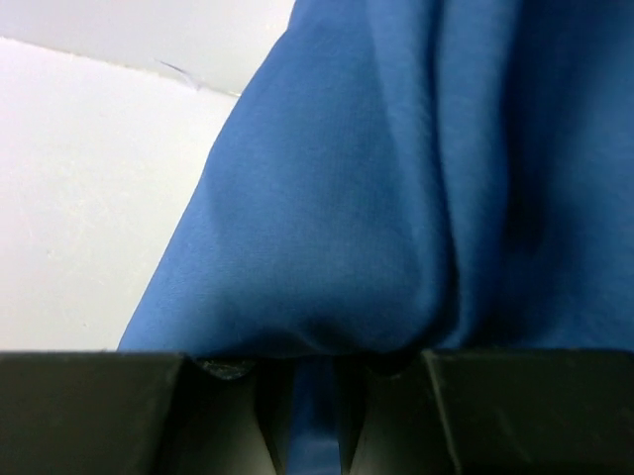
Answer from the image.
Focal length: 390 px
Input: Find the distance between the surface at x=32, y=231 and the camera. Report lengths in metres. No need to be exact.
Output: 0.56 m.
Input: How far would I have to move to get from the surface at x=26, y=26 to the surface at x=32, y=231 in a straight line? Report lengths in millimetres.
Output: 325 mm.
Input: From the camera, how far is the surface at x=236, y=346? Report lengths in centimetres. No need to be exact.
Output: 7 cm.
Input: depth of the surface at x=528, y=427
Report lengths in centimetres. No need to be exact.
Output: 3 cm.
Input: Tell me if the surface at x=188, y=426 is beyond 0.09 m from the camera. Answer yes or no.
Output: No.
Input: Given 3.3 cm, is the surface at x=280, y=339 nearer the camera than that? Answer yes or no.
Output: No.
